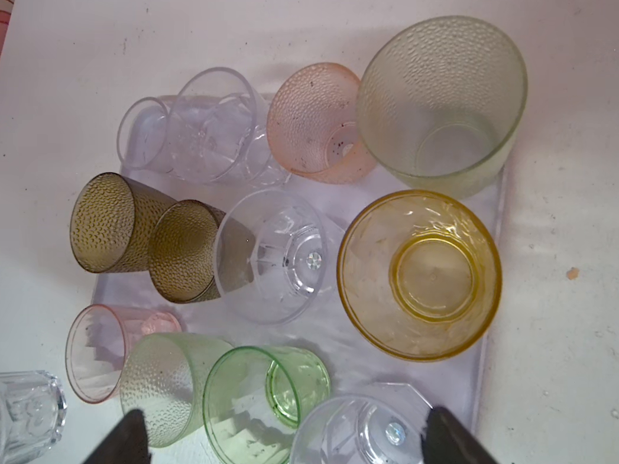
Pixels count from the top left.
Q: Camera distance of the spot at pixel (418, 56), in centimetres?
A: 22.0 cm
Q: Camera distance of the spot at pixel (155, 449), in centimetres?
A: 38.4 cm
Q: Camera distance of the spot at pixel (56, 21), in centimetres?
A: 54.5 cm
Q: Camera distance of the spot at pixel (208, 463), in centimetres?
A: 35.8 cm
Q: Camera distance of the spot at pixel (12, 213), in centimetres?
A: 52.9 cm
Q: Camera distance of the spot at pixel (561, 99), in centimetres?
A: 27.9 cm
